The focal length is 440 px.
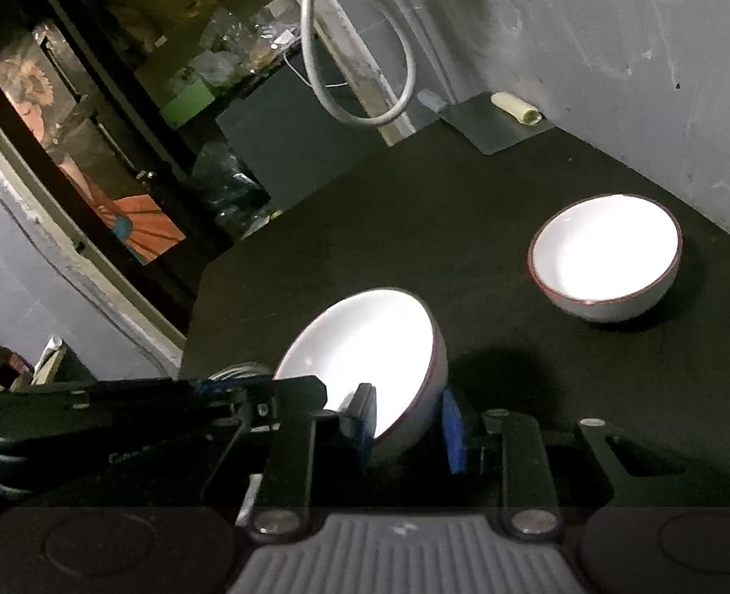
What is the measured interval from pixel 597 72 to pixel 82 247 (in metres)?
1.019

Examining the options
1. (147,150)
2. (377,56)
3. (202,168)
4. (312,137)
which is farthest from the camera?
(202,168)

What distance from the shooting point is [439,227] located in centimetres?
37.6

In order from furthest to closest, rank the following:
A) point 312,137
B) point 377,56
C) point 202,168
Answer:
point 202,168 > point 312,137 > point 377,56

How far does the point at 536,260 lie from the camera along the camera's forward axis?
0.236 meters

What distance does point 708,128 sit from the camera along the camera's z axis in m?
0.179

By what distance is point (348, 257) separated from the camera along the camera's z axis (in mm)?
423

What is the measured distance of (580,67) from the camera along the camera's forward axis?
28.2 cm

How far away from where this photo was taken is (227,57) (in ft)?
5.635

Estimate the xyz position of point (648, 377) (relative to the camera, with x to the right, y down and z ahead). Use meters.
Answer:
(0.139, 0.041, 0.184)

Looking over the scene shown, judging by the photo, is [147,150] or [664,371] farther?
[147,150]

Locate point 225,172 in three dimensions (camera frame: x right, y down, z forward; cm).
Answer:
(-60.5, -52.7, 177.7)

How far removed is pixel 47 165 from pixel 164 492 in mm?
1096

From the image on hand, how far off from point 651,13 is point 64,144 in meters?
1.906

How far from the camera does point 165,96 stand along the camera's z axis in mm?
1766

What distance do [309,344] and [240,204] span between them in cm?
165.9

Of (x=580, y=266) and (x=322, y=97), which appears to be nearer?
(x=580, y=266)

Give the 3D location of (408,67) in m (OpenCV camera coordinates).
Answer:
(0.066, -0.381, 0.663)

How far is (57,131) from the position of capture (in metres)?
1.359

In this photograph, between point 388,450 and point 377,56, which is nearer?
point 388,450

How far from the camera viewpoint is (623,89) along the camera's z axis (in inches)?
9.63

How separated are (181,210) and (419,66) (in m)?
1.240

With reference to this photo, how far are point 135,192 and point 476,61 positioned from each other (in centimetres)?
149.6
